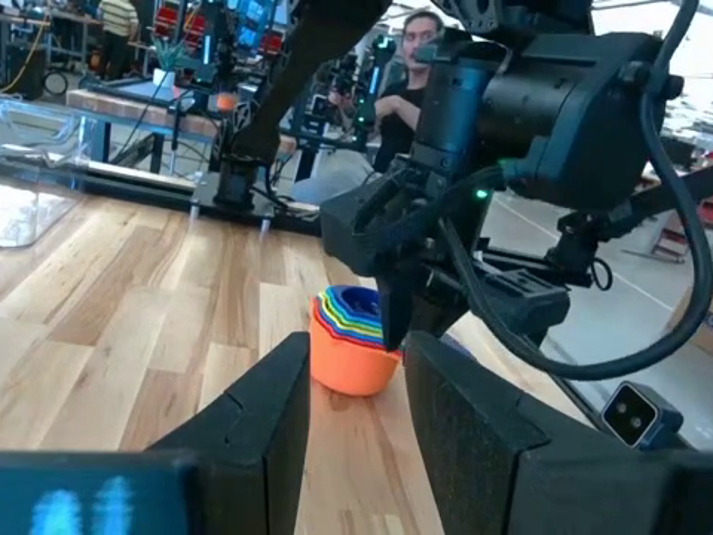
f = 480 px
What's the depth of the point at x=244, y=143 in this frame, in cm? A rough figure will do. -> 67 centimeters
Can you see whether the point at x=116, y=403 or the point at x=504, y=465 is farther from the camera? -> the point at x=116, y=403
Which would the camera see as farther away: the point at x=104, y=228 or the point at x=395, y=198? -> the point at x=104, y=228
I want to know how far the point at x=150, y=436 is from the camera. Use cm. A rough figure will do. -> 30 centimeters
